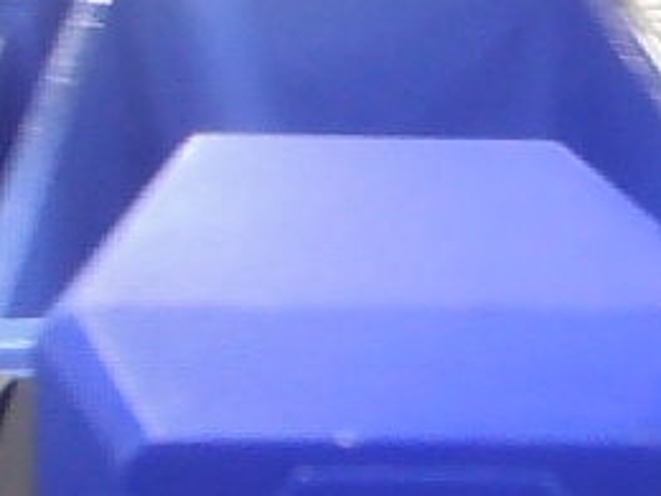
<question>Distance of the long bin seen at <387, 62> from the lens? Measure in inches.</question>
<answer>34.9 inches</answer>
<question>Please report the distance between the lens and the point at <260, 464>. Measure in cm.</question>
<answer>6.9 centimeters</answer>
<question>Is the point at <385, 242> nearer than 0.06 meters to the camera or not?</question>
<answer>No</answer>
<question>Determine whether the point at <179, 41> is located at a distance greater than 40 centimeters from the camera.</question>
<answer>Yes</answer>
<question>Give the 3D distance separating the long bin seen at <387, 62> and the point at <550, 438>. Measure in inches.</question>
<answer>32.7 inches</answer>
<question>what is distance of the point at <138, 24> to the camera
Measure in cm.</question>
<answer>86.3 centimeters</answer>
